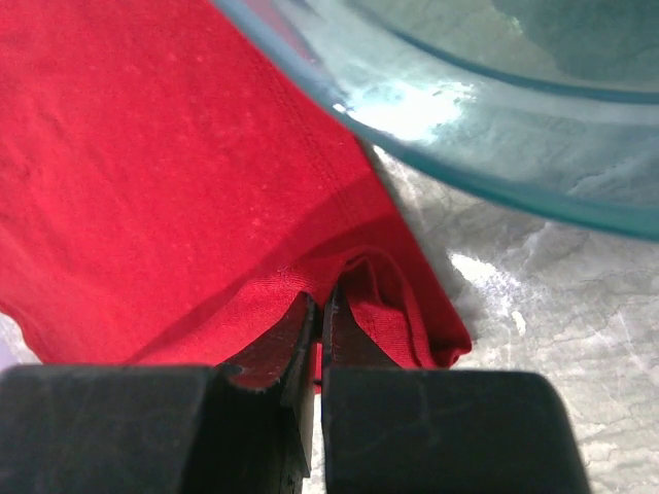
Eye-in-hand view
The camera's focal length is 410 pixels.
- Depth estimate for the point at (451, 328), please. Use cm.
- About 16.2 centimeters.
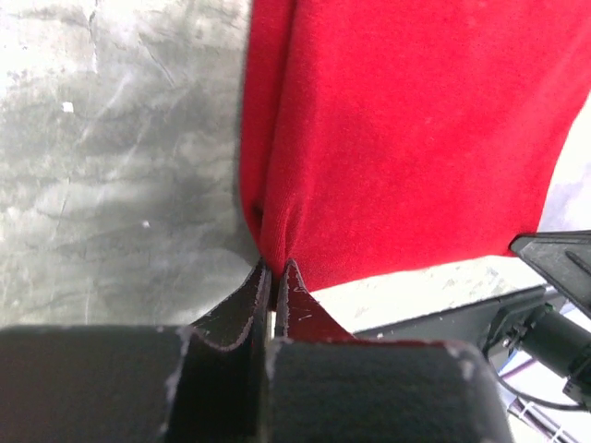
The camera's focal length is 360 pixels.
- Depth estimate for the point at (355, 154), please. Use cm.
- About 16.3 centimeters.
